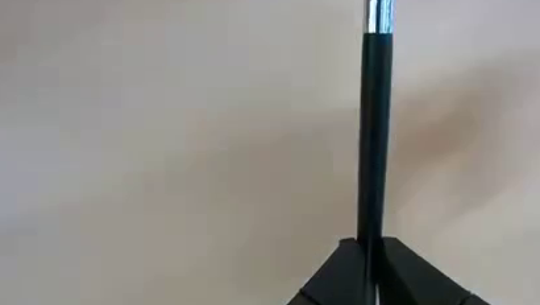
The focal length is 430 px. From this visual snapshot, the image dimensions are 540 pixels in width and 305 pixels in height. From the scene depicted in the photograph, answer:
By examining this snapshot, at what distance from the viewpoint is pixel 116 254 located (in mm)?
137

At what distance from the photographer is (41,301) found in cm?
13.8

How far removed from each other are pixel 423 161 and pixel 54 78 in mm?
115

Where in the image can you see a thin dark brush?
(373, 99)

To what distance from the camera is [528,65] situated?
13.2 centimetres

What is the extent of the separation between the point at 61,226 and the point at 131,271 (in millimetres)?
25

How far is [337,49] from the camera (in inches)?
5.21

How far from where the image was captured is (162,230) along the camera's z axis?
0.447 feet

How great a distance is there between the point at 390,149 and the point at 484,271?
53mm

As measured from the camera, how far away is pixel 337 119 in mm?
134

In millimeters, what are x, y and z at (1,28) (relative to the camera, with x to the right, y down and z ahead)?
(-76, -35, 134)

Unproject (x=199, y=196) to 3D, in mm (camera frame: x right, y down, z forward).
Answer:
(-21, 14, 136)

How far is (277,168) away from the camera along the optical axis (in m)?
0.135

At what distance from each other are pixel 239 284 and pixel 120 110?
65 millimetres

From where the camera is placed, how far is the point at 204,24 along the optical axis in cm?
13.3
